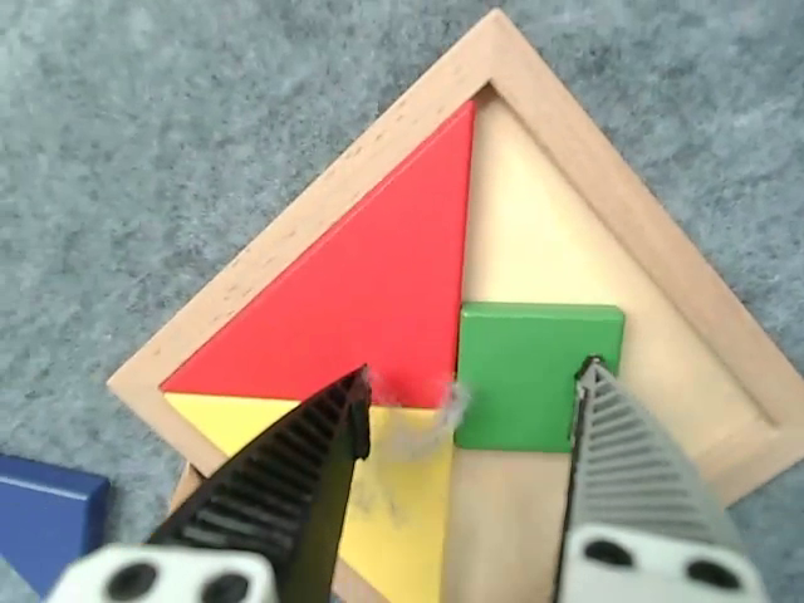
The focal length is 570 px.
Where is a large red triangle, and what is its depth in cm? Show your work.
Location: (358, 283)
Opposite edges: (314, 242), (445, 384)
Size in pixels = √((445 − 314)² + (384 − 242)²) = 193 px
Physical size ≈ 4.2 cm
Depth = focal length × physical size / size in pixels = 570 × 4.2 / 193 = 12.4 cm
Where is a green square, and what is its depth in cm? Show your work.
Location: (534, 369)
Opposite edges: (537, 451), (542, 304)
Size in pixels = √((542 − 537)² + (451 − 304)²) = 147 px
Physical size ≈ 3.4 cm
Depth = focal length × physical size / size in pixels = 570 × 3.4 / 147 = 13.2 cm
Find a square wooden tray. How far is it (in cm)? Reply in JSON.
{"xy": [591, 156], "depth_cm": 11.2}
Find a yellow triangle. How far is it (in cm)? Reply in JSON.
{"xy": [391, 515], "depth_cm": 13.7}
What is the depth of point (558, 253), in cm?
12.4
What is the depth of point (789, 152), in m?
0.117
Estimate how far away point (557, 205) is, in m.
0.121
